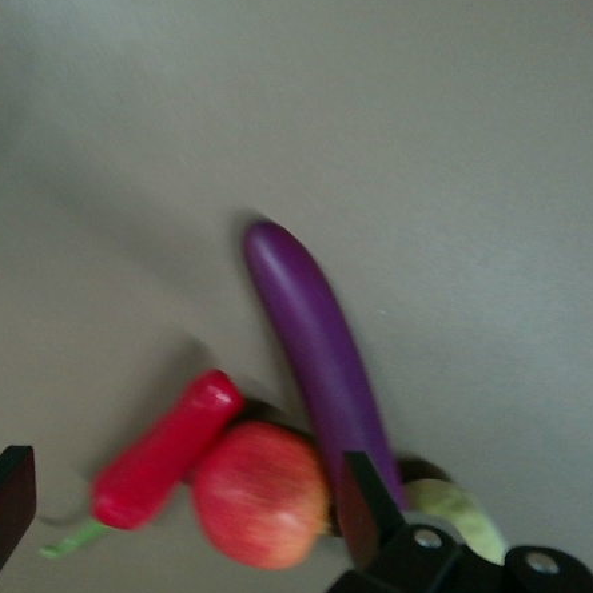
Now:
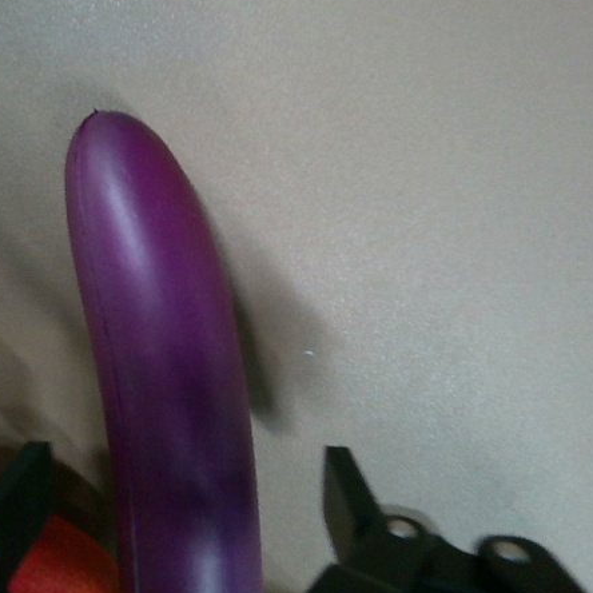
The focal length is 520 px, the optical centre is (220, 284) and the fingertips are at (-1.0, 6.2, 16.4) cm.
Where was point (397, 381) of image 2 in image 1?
[435, 315]
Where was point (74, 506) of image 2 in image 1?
[273, 423]
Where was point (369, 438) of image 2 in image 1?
[426, 351]
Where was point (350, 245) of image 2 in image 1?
[387, 249]
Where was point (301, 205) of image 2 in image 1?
[358, 236]
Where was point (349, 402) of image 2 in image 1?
[412, 334]
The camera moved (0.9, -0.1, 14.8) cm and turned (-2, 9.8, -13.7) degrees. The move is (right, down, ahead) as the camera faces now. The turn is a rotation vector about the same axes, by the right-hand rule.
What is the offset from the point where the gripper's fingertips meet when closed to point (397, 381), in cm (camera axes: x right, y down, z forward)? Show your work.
Match in image 1: (435, 315)
Lens distortion: small
Corrected for the turn = (435, 315) rotated by (2, -9.8, 13.7) degrees = (327, 333)
Parallax in x = 327 - 397 = -70 px
Pixels from centre = 327 - 220 = 107 px
Depth = (focal length * move right - pixels from centre * move ahead) / parallax = (520 * 0.9 - 107 * 14.8) / (-70) = (468 - 1583.6) / (-70) = -1115.6 / (-70) = 15.9 cm
Right of the camera = (x - centre x) * depth / focal length = (397 - 220) * 15.9 / 520 = 5.4 cm
Down from the camera = (y - centre y) * depth / focal length = (381 - 284) * 15.9 / 520 = 3.0 cm
Offset = (right, down, depth) - fingertips = (5.4, 3.0, 15.9) - (-1.0, 6.2, 16.4) = (6.4, -3.2, -0.5) cm
Between the fingers? no
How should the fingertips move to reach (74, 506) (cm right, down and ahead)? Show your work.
Match in image 1: (273, 423)
Lens distortion: small
Corrected for the turn = (273, 423) rotated by (2, -9.8, 13.7) degrees = (152, 402)
Parallax in y = 402 - 506 = -104 px
Pixels from centre = 402 - 284 = 118 px
Depth = (focal length * move down - pixels from centre * move ahead) / parallax = (520 * (-0.1) - 118 * 14.8) / (-104) = (-52 - 1746.4) / (-104) = -1798.4 / (-104) = 17.3 cm
Right of the camera = (x - centre x) * depth / focal length = (74 - 220) * 17.3 / 520 = -4.9 cm
Down from the camera = (y - centre y) * depth / focal length = (506 - 284) * 17.3 / 520 = 7.4 cm
Offset = (right, down, depth) - fingertips = (-4.9, 7.4, 17.3) - (-1.0, 6.2, 16.4) = (-3.9, 1.2, 0.9) cm
Between the fingers? maybe
